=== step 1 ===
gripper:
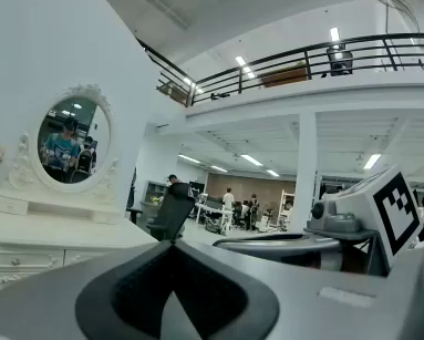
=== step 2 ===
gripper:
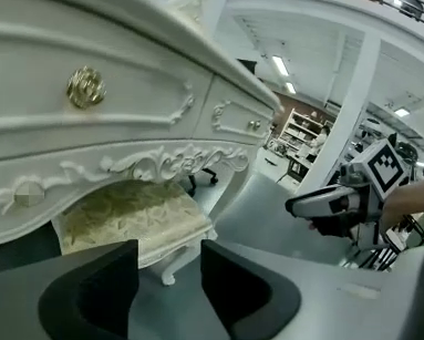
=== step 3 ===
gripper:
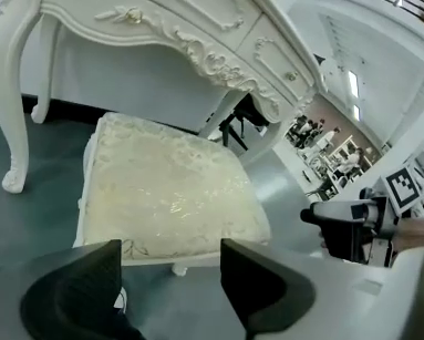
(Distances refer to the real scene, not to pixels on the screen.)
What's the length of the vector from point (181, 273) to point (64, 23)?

roughly 75 cm

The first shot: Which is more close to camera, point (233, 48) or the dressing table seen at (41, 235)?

Pretty sure it's the dressing table seen at (41, 235).

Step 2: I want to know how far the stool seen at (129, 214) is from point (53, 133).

Around 25 cm.

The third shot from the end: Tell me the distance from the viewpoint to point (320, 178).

Approximately 208 cm.

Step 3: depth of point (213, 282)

62 cm from the camera.

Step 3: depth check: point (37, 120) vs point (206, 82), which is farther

Point (206, 82) is further.

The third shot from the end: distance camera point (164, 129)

Approximately 387 cm.

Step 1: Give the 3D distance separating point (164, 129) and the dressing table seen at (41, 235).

Roughly 370 cm.

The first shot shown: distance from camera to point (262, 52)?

Looks like 428 cm.

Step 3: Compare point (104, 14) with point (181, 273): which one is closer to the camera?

Point (104, 14).

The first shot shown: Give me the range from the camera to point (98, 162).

Its depth is about 91 cm.

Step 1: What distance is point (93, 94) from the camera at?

81 cm, roughly.

